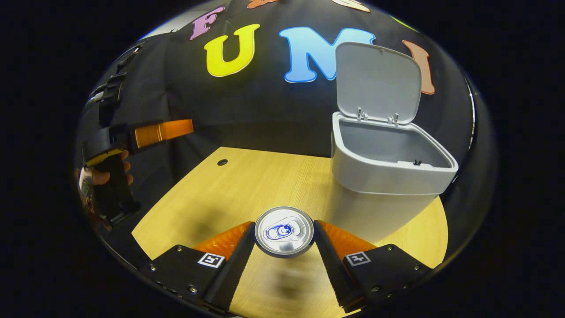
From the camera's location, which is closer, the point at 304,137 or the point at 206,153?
the point at 304,137

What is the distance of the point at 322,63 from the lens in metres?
0.342

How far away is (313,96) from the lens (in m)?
0.447

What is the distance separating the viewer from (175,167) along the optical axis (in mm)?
802

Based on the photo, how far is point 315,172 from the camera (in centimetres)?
53.3

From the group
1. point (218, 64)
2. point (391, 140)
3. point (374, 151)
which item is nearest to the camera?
point (391, 140)

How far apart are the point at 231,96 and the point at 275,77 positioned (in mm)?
226

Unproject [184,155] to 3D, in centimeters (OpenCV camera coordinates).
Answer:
(-69.3, -6.3, 81.5)

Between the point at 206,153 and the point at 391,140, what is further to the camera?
the point at 206,153

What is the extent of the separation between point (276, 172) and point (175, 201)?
47.0 cm

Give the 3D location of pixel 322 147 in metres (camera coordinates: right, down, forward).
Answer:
(0.165, -0.076, 0.582)

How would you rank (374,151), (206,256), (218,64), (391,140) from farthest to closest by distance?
(218,64) → (374,151) → (391,140) → (206,256)

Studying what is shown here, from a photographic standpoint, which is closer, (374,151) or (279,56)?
(374,151)

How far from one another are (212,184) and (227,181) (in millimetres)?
71

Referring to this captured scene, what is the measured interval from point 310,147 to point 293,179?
0.184 meters

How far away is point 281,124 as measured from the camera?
1.866 ft

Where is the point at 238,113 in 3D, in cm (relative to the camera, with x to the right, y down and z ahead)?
(-20.4, -25.6, 58.6)

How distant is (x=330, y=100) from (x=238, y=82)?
1.243ft

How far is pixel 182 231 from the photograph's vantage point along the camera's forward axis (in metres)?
0.335

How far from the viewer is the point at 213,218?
1.288 feet

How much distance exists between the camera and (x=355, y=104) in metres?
0.247

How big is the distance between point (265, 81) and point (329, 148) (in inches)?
15.98

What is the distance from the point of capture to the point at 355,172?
0.513 feet
